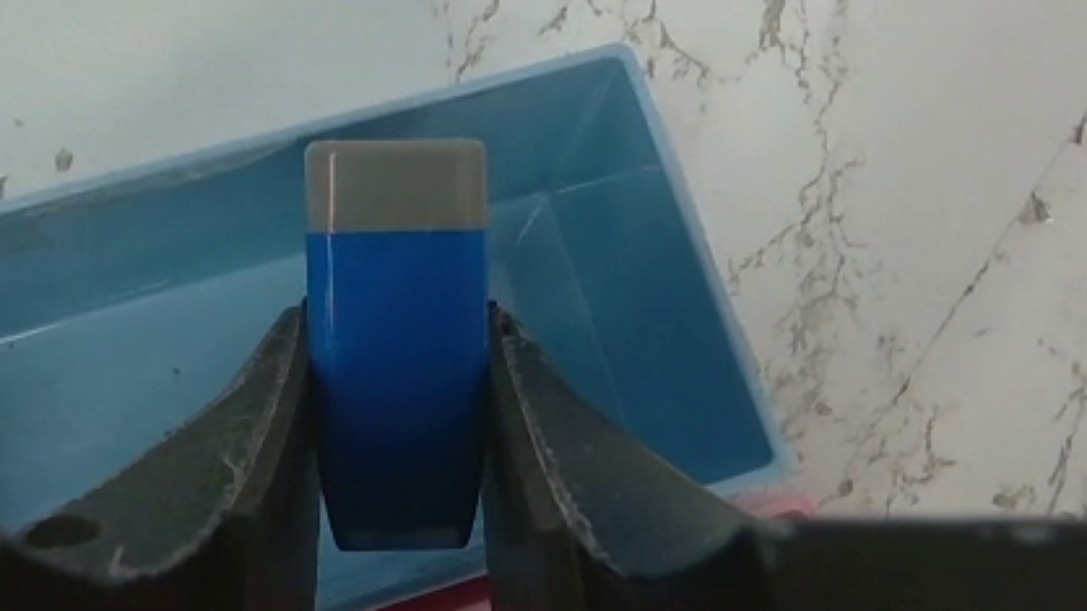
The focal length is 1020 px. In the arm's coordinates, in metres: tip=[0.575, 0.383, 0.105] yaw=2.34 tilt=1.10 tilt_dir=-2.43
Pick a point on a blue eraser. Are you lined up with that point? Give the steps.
Blue eraser: pixel (396, 206)
Where the gripper would land, going straight down: (403, 336)
Error right in the image ≈ -0.004 m
Error up in the image ≈ 0.012 m
Image right, in the arm's axes = (cos(yaw), sin(yaw)) = (cos(2.34), sin(2.34)) = (-0.696, 0.718)
Image up, in the arm's axes = (-sin(yaw), cos(yaw)) = (-0.718, -0.696)
Move = error right × image right + error up × image up = -0.004 × (-0.696, 0.718) + 0.012 × (-0.718, -0.696) = (-0.006, -0.011) m
Target = tip + move = (0.575, 0.383) + (-0.006, -0.011) = (0.569, 0.372) m
Distance to move = √((-0.006)² + (-0.011)²) = 0.013 m
Lined up (within 0.02 m)? 0.013 < 0.02, so yes
